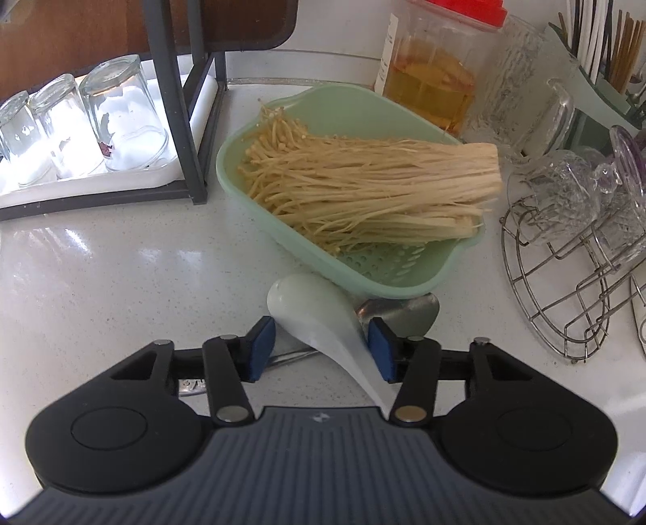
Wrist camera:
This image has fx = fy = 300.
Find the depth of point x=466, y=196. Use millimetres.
134
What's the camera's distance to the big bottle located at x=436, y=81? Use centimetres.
20.1
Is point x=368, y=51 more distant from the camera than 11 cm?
yes
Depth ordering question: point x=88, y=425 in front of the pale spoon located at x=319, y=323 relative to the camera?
yes
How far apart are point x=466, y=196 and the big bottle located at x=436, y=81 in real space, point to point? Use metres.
0.130
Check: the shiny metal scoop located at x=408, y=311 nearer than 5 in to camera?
no
